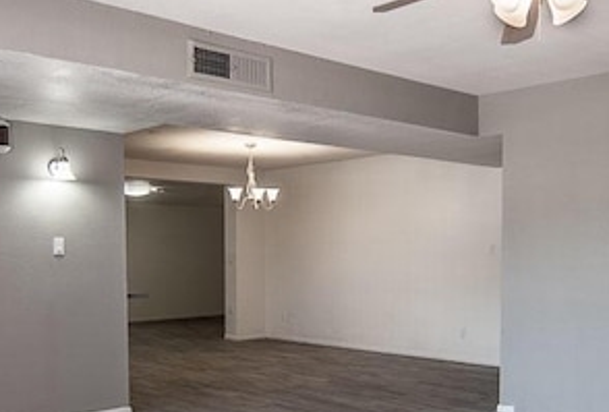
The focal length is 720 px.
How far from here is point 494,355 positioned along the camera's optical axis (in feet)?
26.5

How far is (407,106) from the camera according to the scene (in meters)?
5.28

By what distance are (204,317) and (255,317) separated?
3733mm

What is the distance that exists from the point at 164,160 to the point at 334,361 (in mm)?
3322

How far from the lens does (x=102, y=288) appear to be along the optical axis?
6039 millimetres

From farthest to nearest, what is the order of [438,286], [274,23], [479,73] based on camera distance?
[438,286], [479,73], [274,23]

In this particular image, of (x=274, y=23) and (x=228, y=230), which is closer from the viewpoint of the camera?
(x=274, y=23)

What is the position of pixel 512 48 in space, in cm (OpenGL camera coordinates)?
(128, 96, -450)

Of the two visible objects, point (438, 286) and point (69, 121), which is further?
point (438, 286)

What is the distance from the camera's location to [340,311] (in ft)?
32.7

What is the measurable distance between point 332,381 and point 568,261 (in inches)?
115

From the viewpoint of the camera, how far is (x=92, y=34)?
12.1ft

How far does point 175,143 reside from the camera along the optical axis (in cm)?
783

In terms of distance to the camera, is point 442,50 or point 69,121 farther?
point 69,121

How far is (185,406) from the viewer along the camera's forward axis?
243 inches

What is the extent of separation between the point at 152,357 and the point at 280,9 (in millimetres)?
6473

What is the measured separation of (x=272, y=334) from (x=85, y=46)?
7787 mm

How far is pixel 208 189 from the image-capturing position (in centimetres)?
1195

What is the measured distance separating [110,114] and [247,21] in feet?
5.24

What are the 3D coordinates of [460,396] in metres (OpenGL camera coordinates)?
(1.43, -1.74, -6.36)

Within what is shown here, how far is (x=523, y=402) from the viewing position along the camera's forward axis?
18.0 feet

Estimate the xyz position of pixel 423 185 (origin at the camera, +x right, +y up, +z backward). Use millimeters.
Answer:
(1496, 242, -9016)

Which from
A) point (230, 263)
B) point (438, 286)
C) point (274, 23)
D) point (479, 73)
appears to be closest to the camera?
point (274, 23)
